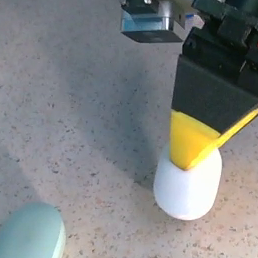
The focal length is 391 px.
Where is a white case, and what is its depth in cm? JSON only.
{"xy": [186, 186], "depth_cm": 25.8}
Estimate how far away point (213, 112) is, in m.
0.241
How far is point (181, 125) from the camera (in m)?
0.249
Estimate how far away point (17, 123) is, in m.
0.363
